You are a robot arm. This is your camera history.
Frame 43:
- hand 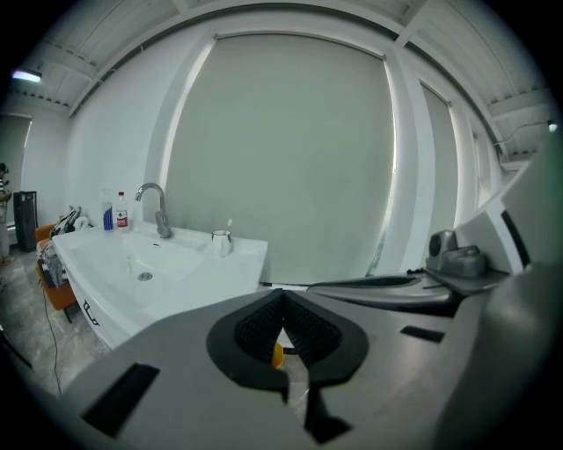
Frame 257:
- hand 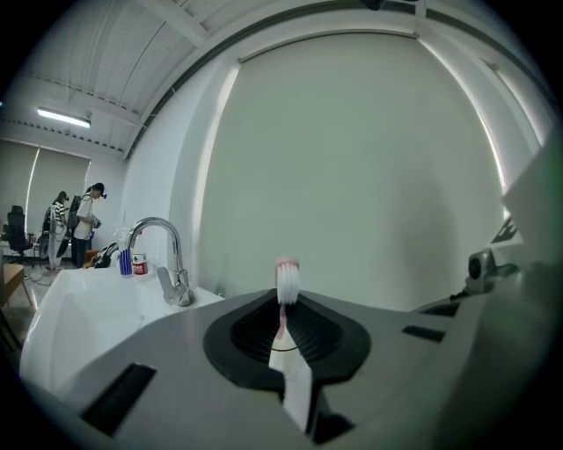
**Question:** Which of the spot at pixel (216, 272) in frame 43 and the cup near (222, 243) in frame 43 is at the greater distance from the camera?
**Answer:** the cup near (222, 243) in frame 43

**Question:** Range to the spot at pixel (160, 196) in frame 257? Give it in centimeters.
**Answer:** 54.2 centimeters

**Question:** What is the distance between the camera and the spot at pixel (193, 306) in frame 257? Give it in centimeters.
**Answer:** 31.1 centimeters

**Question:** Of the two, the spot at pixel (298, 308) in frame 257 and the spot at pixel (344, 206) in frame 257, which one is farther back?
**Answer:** the spot at pixel (344, 206) in frame 257

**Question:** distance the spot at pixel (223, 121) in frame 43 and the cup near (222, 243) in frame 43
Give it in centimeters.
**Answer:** 74.4 centimeters

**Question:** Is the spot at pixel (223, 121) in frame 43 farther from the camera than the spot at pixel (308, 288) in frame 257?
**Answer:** yes

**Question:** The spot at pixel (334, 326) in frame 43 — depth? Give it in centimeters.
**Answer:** 5.0 centimeters

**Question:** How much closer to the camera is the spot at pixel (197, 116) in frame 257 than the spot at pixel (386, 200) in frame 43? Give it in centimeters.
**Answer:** 21.9 centimeters

